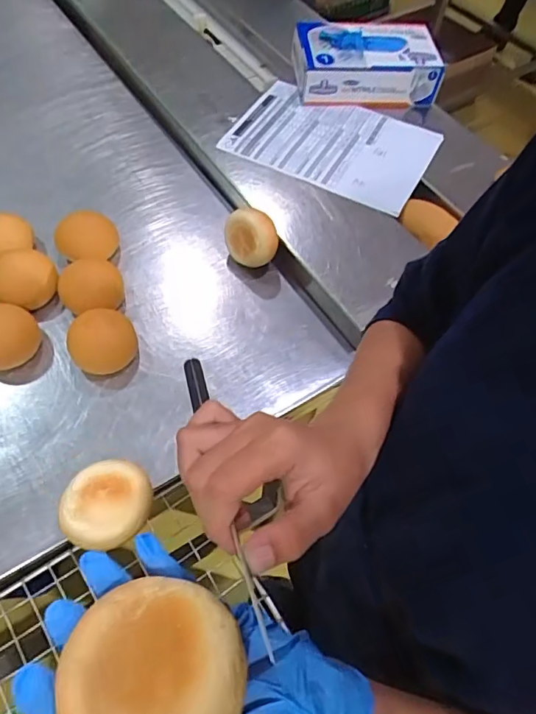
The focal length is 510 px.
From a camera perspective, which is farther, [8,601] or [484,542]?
[8,601]

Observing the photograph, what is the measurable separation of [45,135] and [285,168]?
1.368ft

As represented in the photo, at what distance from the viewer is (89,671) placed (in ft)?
0.67

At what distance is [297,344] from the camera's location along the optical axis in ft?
2.09

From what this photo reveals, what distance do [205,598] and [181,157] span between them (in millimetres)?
732

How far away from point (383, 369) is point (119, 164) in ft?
2.02

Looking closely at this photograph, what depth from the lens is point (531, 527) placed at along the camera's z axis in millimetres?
379

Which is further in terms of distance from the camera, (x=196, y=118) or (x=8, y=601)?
(x=196, y=118)

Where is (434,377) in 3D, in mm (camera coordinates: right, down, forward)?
(136, 17, 413)

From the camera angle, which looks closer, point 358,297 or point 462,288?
point 462,288

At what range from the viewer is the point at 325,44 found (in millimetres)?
763

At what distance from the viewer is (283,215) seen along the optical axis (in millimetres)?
687

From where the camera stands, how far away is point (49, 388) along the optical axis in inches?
22.78

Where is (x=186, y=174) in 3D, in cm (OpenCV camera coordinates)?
(-12.8, -28.7, 79.7)

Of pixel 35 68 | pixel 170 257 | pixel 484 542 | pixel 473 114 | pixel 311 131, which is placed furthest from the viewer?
pixel 473 114

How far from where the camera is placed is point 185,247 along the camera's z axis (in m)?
0.71

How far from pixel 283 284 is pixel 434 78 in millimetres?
422

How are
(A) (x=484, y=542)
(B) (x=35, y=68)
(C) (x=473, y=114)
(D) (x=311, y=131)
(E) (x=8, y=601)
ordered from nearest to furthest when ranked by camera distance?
(A) (x=484, y=542), (E) (x=8, y=601), (D) (x=311, y=131), (B) (x=35, y=68), (C) (x=473, y=114)

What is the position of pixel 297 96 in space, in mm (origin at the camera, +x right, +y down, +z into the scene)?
(47, -418, 811)

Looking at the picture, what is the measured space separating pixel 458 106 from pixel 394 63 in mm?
1599

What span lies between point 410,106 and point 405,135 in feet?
0.31

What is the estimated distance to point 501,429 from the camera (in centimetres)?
40.3

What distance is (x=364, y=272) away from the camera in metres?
0.65
